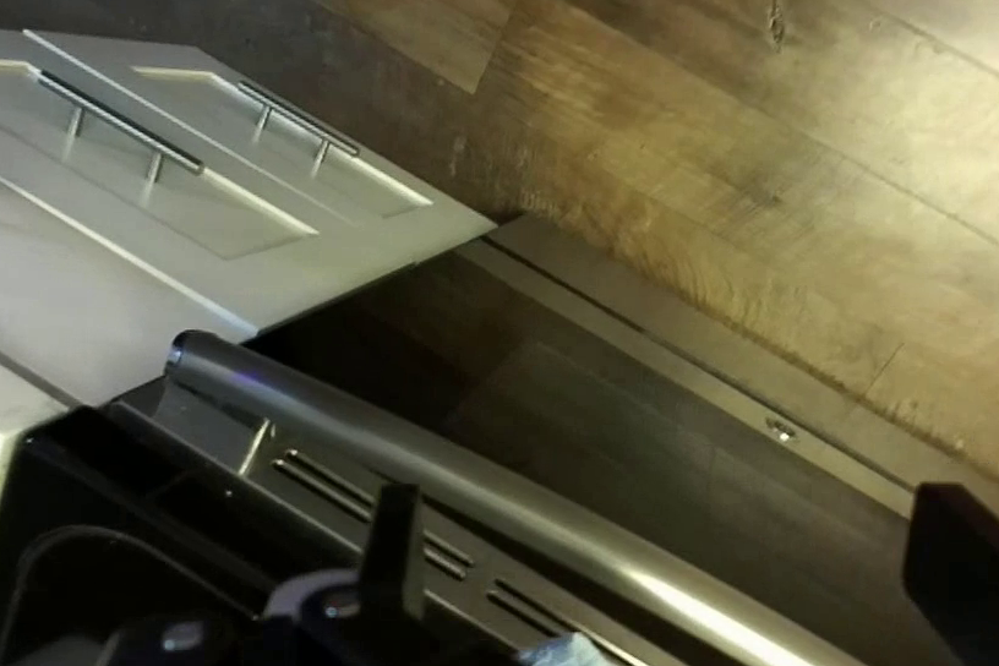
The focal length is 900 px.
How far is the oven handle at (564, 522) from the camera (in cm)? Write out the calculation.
Physical size ≈ 2.7 cm
Edges: (547, 557), (574, 503)
Apparent size = sqrt((574 - 547)^2 + (557 - 503)^2) = 60 px
Distance = focal length * physical size / apparent size = 900 * 2.7 / 60 = 40.5 cm
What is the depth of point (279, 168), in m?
0.915
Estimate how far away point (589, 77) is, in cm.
114.9
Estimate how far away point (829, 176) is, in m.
1.114
